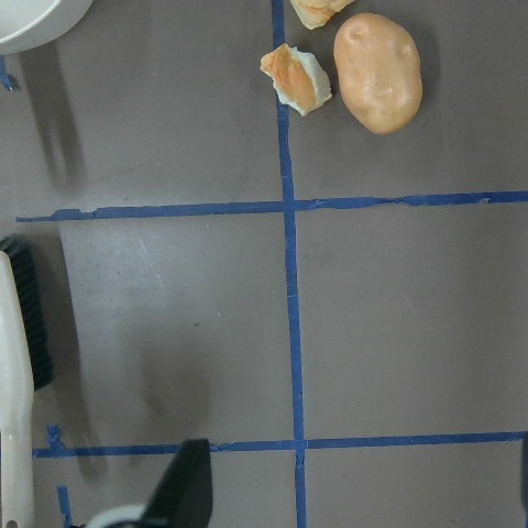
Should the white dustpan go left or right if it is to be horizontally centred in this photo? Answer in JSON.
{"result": "right"}
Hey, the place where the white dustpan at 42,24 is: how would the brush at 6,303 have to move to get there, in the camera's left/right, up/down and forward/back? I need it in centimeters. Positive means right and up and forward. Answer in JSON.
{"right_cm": 5.1, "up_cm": 21.5, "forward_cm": -3.8}
